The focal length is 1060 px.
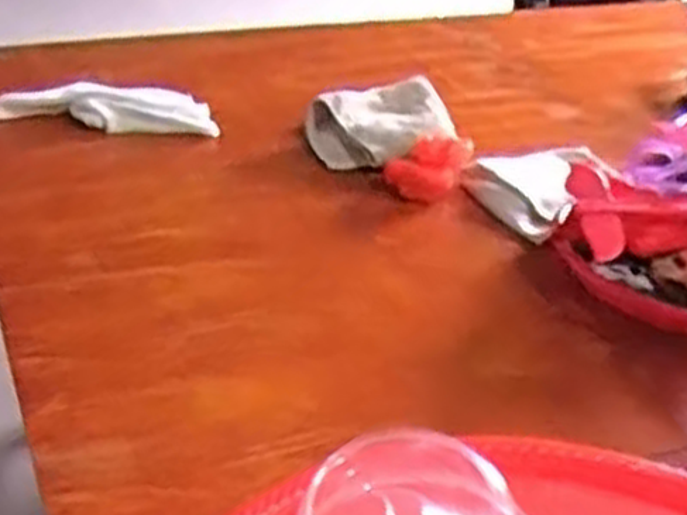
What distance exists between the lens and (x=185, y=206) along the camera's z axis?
1.019m

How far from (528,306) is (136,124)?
49.1 centimetres

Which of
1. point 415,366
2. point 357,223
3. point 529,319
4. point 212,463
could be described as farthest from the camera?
point 357,223

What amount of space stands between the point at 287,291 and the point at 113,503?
308mm

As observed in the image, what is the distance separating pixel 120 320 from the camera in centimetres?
83.9

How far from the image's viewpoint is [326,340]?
2.717 ft

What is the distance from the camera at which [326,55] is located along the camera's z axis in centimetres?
138.4

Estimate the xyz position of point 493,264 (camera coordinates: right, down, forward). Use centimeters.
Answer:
(13.2, 0.8, 97.3)

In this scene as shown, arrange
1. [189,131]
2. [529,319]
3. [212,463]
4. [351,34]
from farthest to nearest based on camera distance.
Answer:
[351,34]
[189,131]
[529,319]
[212,463]

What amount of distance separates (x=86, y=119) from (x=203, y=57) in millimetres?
244

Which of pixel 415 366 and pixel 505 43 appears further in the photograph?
pixel 505 43

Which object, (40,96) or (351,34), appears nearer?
(40,96)

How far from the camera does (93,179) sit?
41.53 inches

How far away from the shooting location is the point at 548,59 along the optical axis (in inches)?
57.49

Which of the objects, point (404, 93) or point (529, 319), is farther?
point (404, 93)

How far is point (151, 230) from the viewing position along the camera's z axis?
3.211 ft

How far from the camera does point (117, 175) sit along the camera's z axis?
3.515 ft

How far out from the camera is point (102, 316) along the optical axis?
84.0 centimetres

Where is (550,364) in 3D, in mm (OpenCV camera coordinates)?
(158, 83, 830)

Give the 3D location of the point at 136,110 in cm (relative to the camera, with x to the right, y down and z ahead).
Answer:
(-22.8, -15.9, 116.1)

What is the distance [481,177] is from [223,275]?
0.293 meters

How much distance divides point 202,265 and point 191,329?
11.4 centimetres

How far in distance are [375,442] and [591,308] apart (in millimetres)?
499
